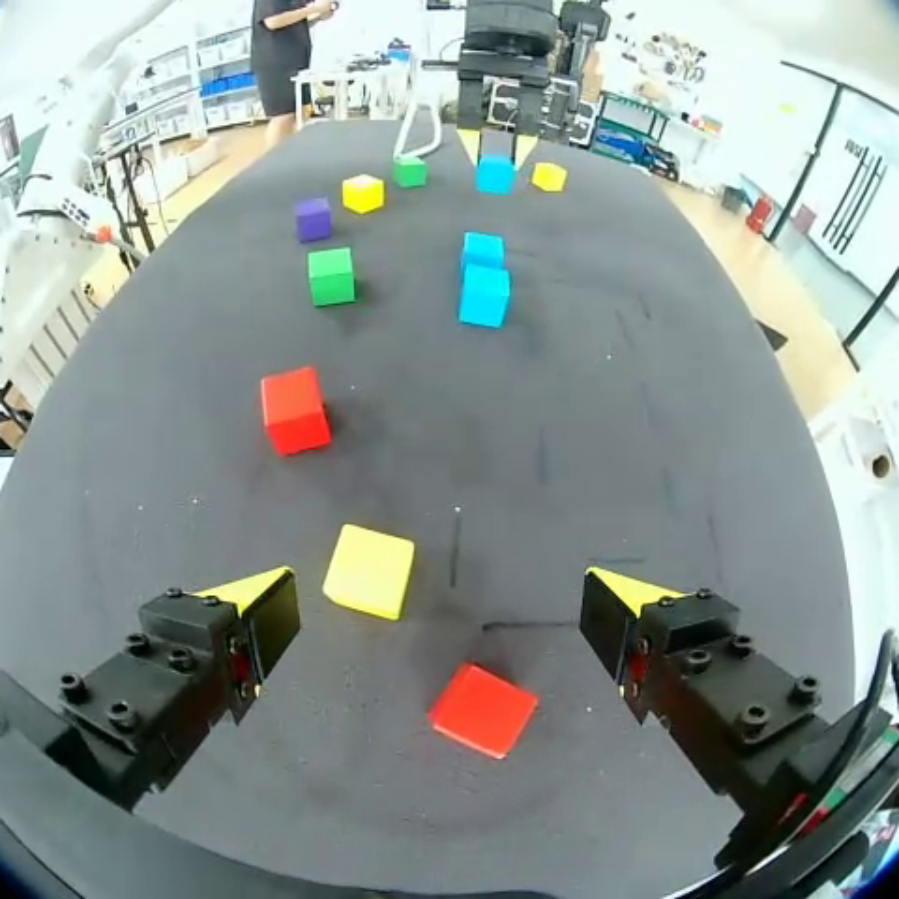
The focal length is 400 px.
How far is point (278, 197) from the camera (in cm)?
36.0
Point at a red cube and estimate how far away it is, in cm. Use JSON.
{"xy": [294, 411], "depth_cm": 17.9}
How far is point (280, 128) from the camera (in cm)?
152.9
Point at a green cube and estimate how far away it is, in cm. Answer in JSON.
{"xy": [332, 266], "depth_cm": 24.2}
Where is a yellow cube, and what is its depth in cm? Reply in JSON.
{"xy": [373, 562], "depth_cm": 14.5}
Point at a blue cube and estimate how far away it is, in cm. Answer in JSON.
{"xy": [486, 285], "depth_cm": 24.7}
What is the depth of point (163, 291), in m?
0.262
